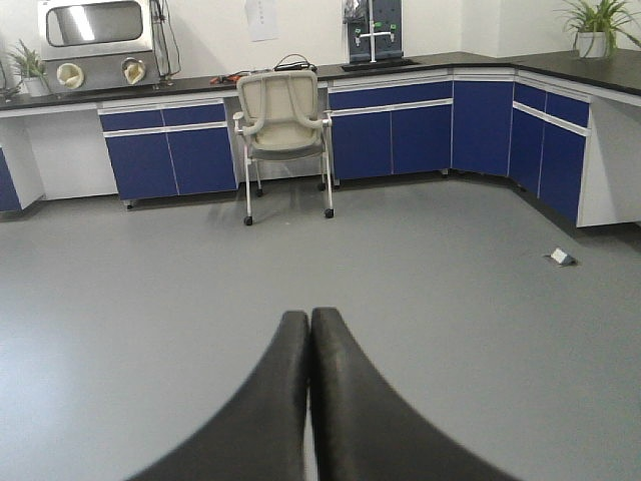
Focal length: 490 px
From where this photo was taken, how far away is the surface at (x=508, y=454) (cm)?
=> 127.3cm
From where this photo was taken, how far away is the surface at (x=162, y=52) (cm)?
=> 336.2cm
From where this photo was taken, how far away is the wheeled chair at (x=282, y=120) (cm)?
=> 269.4cm
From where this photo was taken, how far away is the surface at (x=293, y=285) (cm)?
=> 217.5cm
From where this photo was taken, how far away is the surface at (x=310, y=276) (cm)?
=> 223.9cm
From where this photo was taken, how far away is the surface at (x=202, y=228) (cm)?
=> 289.3cm
